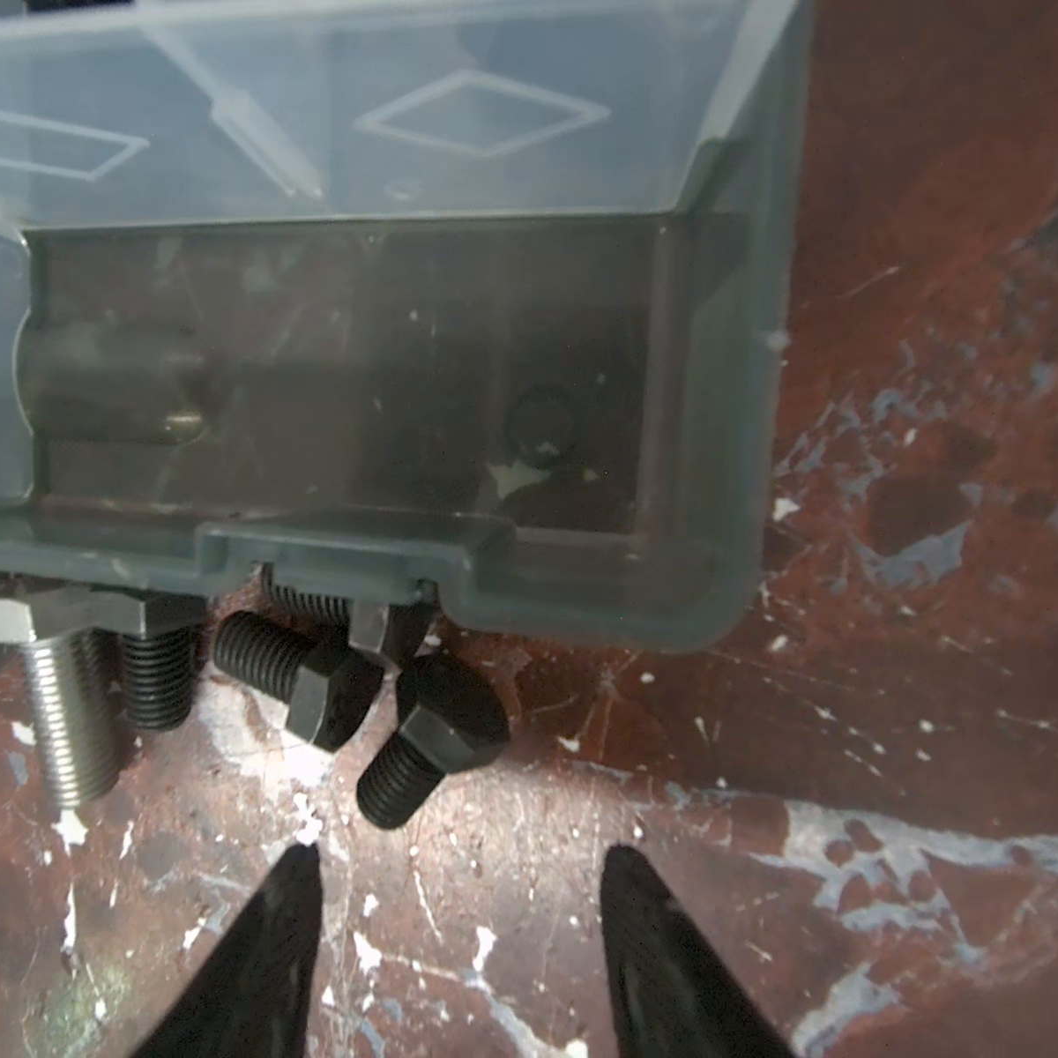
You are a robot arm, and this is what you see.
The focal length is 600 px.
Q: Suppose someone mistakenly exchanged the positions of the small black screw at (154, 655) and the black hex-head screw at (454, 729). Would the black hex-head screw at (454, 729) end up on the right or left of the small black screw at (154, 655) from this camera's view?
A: Left.
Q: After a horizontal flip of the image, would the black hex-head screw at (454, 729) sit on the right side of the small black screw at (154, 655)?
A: No.
